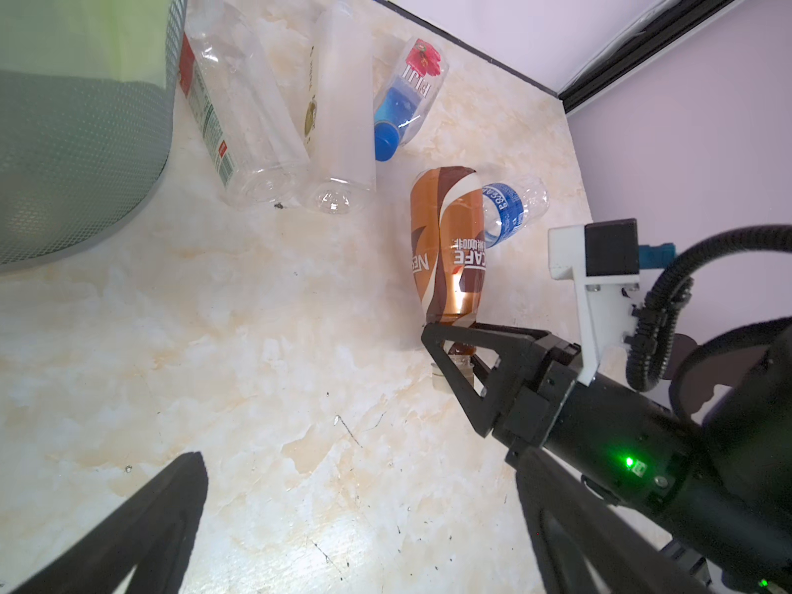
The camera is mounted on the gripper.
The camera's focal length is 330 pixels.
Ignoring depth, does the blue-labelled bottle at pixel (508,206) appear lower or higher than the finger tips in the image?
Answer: Higher.
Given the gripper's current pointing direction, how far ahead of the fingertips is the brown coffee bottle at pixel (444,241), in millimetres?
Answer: Approx. 174 mm.
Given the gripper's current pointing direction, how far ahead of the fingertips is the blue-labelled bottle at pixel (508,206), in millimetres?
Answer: Approx. 293 mm.
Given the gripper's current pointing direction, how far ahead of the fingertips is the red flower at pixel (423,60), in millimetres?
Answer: Approx. 362 mm.
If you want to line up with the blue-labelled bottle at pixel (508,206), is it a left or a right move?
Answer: Right!
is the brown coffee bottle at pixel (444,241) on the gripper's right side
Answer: Yep.
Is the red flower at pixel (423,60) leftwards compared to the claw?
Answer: Nope.
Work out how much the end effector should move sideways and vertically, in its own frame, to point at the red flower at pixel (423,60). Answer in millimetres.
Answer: Right: 76 mm, up: 128 mm.
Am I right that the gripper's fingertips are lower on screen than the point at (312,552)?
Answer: Nope.
